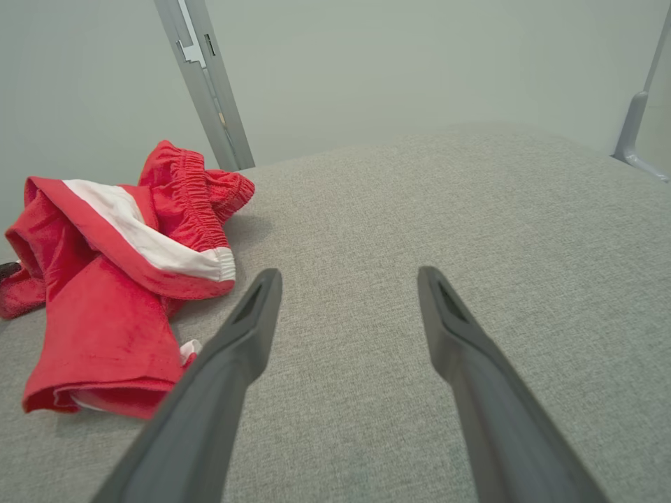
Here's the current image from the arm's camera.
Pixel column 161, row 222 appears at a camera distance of 0.25 m.
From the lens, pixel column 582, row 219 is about 0.27 m away.
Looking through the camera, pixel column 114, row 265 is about 0.23 m away.
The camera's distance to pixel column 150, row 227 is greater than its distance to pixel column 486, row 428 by 0.17 m.
